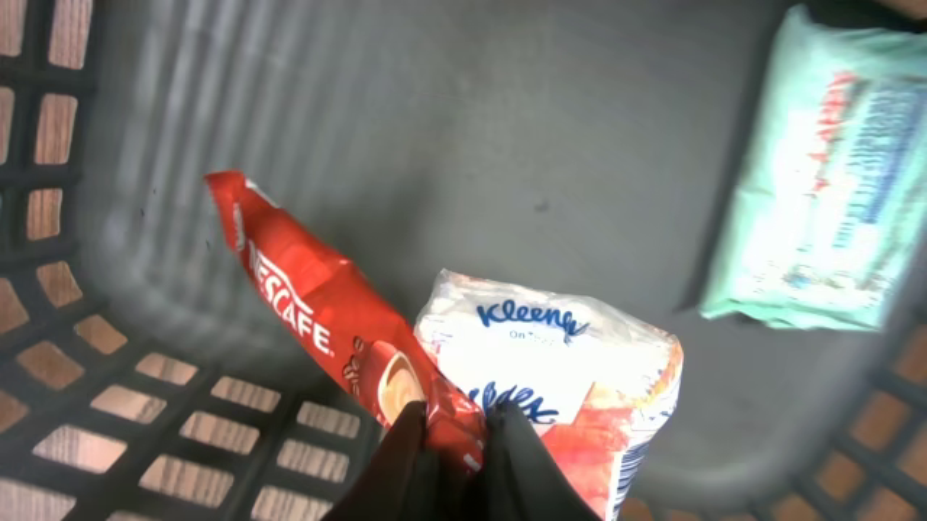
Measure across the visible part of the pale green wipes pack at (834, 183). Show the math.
True size ≈ 11.7 cm
Opposite edges: (792, 329), (879, 29)
Size in the image = sqrt((879 - 792)^2 + (329 - 29)^2) = 312 px
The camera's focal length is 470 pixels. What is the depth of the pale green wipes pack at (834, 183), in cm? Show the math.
Depth = focal length * true size / size in the image = 470 * 11.7 / 312 = 17.6 cm
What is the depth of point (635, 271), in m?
0.213
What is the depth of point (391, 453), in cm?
7.1
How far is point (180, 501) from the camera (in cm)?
14.7
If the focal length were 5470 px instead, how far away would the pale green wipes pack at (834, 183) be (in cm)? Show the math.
Depth = focal length * true size / size in the image = 5470 * 11.7 / 312 = 205.1 cm
